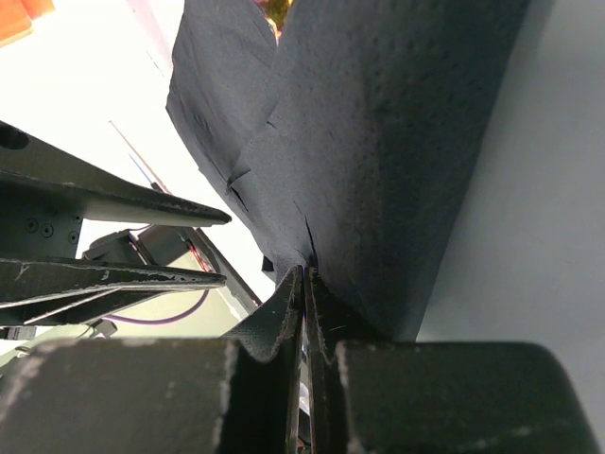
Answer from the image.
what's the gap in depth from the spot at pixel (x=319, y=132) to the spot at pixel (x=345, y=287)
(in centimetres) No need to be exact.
3 centimeters.
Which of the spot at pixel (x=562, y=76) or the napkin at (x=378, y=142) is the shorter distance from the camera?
The spot at pixel (x=562, y=76).
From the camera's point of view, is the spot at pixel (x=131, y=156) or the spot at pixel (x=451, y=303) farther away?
The spot at pixel (x=131, y=156).
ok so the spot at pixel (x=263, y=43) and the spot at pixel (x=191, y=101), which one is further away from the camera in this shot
The spot at pixel (x=191, y=101).
